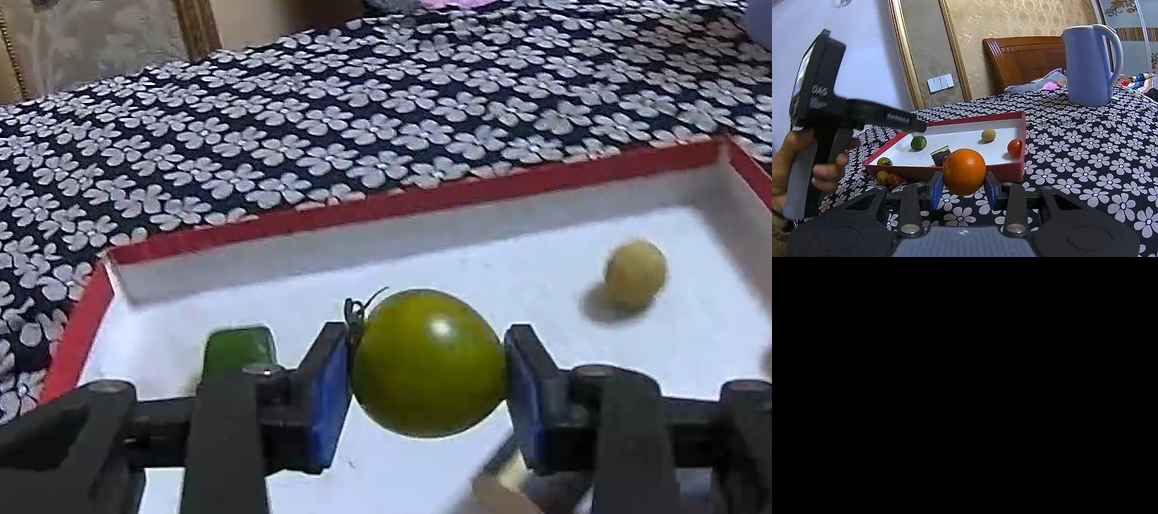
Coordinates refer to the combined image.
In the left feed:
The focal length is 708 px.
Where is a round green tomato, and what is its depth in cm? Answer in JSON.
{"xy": [427, 364], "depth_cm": 13.3}
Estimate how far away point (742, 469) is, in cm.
7.2
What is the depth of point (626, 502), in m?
0.067
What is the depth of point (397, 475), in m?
0.235
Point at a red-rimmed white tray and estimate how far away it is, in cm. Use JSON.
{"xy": [706, 321], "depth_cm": 27.5}
